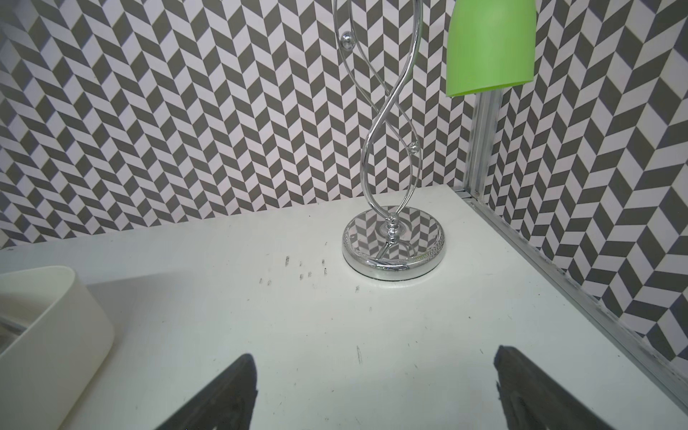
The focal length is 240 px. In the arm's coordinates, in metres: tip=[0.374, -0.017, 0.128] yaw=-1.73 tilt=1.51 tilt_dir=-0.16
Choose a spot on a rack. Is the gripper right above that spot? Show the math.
Rack: pixel (393, 245)
Where the gripper would land: below the picture
Offset right in the picture ~ 0.046 m
Offset up in the picture ~ 0.205 m
Picture right, in the arm's axes = (cos(yaw), sin(yaw)) = (cos(-1.73), sin(-1.73)) = (-0.159, -0.987)
Picture up, in the arm's axes = (-sin(yaw), cos(yaw)) = (0.987, -0.159)
Move = offset right * picture right + offset up * picture up = 0.046 * (-0.159, -0.987) + 0.205 * (0.987, -0.159) = (0.195, -0.078) m
New position = tip + move = (0.374, -0.017) + (0.195, -0.078) = (0.569, -0.095) m
Length of the move = sqrt(0.195**2 + (-0.078)**2) = 0.210 m
Lined up (within 0.02 m)? 0.210 >= 0.02, so no
